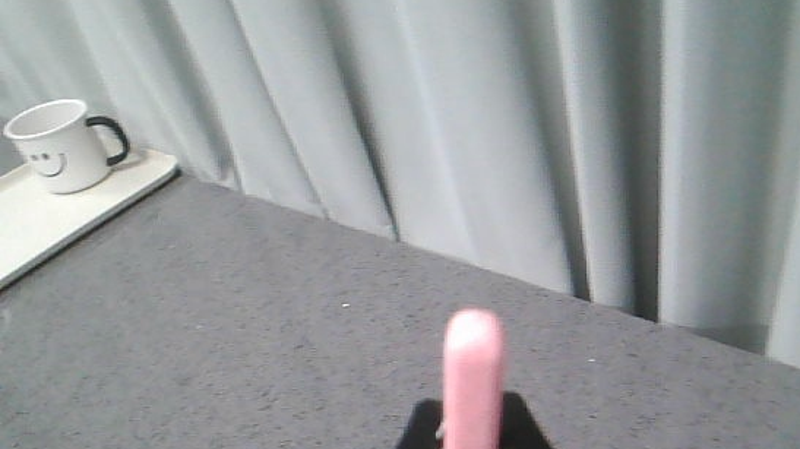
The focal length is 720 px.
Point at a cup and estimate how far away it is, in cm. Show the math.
Position in the image: (53, 136)
Edges: (42, 104), (100, 179)
Size in pixels = √((100 - 42)² + (179 - 104)²) = 95 px
Real size ≈ 12.3 cm
Distance from the camera = focal length × real size / size in pixels = 720 × 12.3 / 95 = 93.2 cm
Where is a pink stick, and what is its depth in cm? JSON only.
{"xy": [473, 402], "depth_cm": 8.8}
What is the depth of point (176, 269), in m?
0.751
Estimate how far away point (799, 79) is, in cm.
45.7
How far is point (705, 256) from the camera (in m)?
0.554
